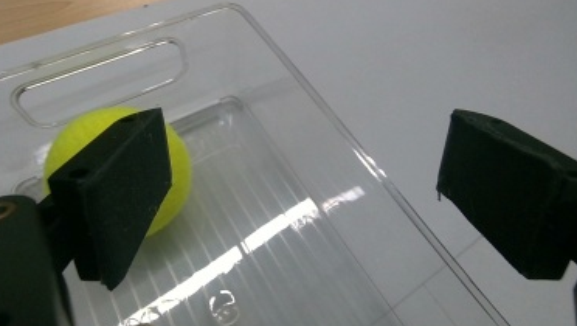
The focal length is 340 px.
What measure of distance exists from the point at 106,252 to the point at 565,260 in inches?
3.78

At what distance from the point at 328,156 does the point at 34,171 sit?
182 millimetres

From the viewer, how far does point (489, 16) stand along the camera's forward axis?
32.9cm

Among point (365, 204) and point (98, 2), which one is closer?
point (365, 204)

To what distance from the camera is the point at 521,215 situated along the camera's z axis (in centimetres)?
7.3

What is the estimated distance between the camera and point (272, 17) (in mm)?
293

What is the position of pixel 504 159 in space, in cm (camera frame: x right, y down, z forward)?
(4.9, -0.1, 7.7)

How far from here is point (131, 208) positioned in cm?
8.0

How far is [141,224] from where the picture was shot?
85 millimetres

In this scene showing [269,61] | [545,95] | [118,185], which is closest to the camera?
[118,185]

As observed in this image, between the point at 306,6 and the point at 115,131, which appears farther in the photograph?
the point at 306,6

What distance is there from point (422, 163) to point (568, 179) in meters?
0.17

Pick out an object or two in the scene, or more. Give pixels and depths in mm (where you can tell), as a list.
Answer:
- clear plastic tray (328, 126)
- yellow-green ball (78, 132): 154 mm

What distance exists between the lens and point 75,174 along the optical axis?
0.222ft

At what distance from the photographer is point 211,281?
17.5cm

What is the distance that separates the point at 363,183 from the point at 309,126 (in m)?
0.05

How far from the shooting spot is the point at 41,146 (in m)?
0.20

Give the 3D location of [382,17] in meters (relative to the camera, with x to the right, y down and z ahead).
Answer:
(0.087, -0.134, 0.309)
